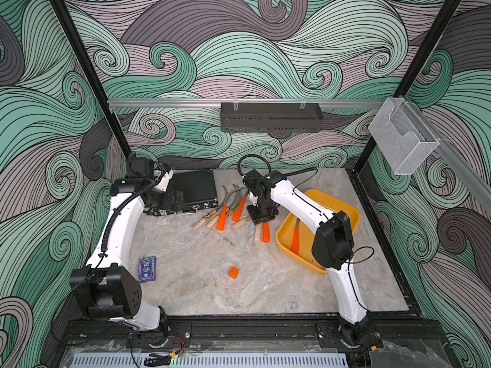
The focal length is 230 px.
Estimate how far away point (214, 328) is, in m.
0.78
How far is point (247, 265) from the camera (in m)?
0.91
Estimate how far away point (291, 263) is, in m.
0.91
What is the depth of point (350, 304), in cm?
62.2
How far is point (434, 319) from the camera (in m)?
0.80
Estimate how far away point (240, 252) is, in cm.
94.2
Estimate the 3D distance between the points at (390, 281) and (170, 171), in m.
0.89
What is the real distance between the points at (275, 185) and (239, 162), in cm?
21.6
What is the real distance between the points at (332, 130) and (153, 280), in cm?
100.6
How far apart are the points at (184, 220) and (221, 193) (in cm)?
22.1
